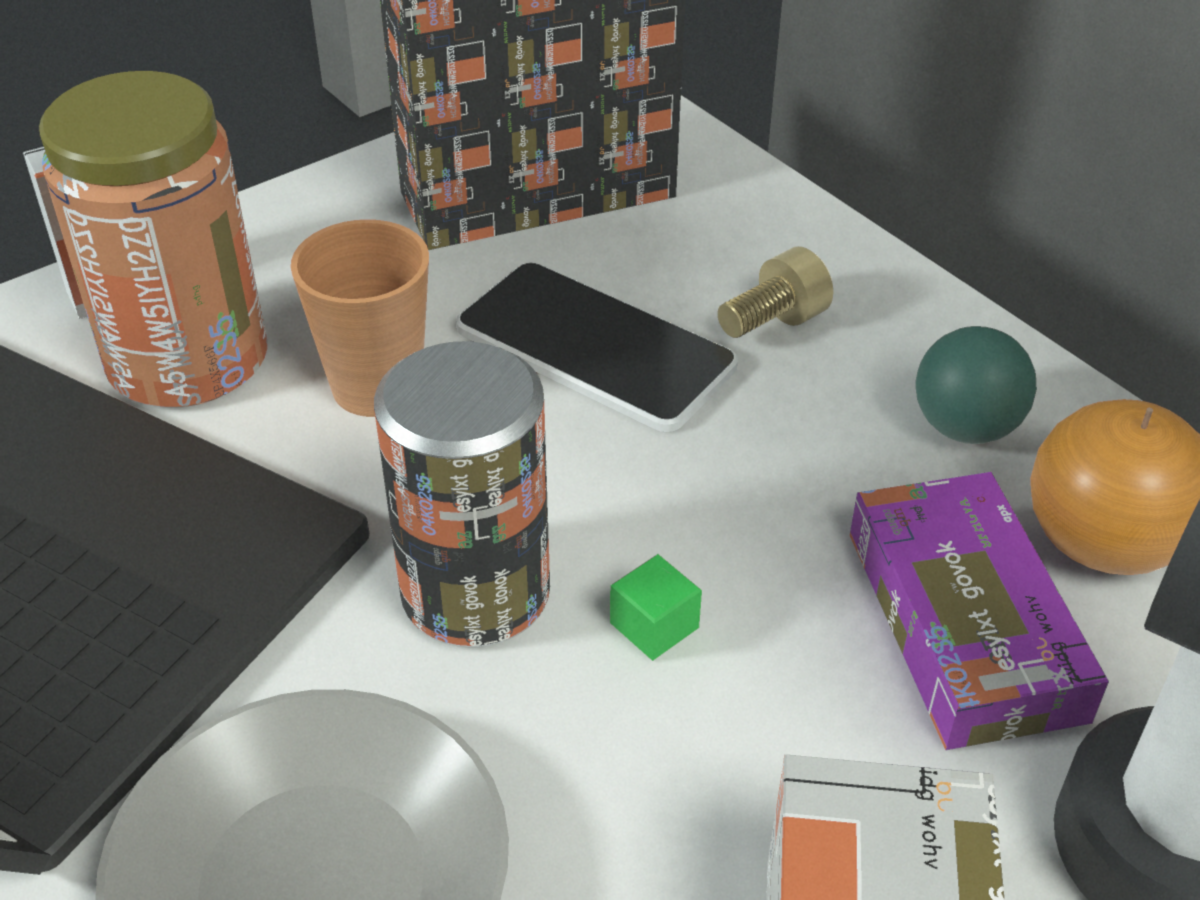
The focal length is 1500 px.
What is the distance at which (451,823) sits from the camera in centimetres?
56.8

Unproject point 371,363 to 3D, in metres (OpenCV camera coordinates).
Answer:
(-0.109, -0.041, 0.715)

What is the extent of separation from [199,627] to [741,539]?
0.798ft

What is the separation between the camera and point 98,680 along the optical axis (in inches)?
24.15

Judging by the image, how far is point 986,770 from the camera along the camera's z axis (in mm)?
599

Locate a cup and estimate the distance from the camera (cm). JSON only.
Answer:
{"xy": [364, 324], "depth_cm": 69.4}

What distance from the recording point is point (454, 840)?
0.563 metres

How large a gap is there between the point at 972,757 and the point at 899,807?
113 millimetres

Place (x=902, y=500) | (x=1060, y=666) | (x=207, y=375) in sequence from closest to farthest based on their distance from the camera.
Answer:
(x=1060, y=666)
(x=902, y=500)
(x=207, y=375)

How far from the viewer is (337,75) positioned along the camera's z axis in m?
2.449

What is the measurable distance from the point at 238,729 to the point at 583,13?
40.9 centimetres

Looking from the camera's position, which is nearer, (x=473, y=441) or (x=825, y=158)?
(x=473, y=441)

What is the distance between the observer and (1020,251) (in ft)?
3.337

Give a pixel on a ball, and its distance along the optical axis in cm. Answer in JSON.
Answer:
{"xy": [976, 384], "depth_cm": 69.4}

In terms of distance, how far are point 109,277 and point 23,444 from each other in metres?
0.095

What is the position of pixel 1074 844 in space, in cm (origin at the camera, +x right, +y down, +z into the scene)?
(17.5, 14.6, 55.2)

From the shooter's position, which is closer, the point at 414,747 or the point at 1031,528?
the point at 414,747

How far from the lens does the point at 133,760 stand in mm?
587

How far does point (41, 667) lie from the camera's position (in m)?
0.618
